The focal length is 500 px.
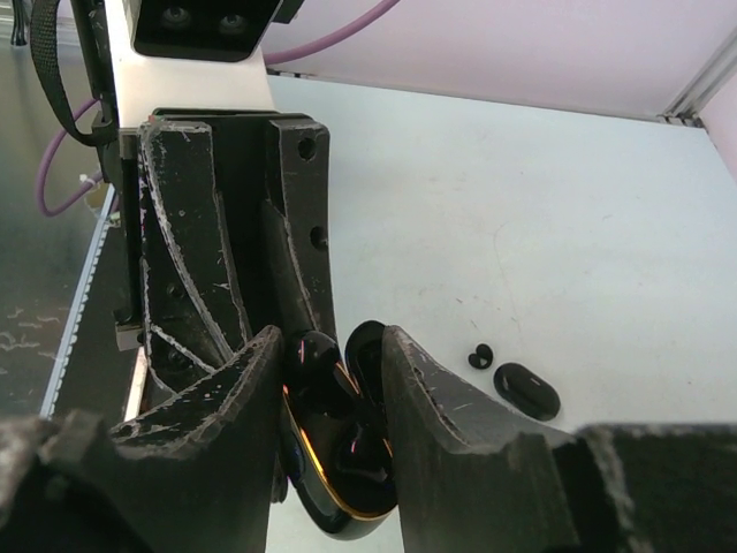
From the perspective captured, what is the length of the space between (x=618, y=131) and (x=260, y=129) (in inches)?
29.44

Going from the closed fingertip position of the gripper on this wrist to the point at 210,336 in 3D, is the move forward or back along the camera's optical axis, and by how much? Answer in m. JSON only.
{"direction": "forward", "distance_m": 0.019}

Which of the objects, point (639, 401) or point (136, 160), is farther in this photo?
point (639, 401)

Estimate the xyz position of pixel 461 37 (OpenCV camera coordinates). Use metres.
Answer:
(0.136, -0.355, 0.745)

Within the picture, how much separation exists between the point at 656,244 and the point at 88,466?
733mm

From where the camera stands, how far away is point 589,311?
1.889 ft

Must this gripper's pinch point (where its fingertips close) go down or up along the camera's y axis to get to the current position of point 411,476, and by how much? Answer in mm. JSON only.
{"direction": "down", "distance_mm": 20}

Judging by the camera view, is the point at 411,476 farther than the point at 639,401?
No

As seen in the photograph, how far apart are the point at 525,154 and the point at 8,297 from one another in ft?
2.11

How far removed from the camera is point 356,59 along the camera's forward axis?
764mm

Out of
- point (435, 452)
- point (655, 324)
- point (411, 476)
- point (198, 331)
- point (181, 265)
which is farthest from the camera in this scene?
point (655, 324)

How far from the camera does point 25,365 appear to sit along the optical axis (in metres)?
0.41

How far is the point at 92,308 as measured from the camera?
0.45 meters

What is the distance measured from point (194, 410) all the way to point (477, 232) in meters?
0.55

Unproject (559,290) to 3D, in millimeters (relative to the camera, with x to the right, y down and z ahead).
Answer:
(217, 17, 584)

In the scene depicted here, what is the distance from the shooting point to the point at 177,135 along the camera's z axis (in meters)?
0.15

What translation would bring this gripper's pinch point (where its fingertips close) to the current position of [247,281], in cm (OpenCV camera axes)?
(-3.7, -1.6, 4.5)

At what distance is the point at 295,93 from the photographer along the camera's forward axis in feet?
2.25

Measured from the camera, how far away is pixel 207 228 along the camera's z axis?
0.16 metres

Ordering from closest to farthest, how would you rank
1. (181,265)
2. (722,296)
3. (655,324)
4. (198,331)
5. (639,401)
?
(181,265), (198,331), (639,401), (655,324), (722,296)

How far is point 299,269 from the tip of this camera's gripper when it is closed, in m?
0.04

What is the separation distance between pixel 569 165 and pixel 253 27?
0.63m

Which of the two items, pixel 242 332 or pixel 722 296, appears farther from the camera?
pixel 722 296

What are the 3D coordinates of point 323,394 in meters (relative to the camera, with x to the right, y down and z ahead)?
(-0.013, 0.034, 0.143)

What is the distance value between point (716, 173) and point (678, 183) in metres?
0.08

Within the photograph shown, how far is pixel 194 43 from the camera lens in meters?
0.17

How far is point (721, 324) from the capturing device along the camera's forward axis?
0.60m
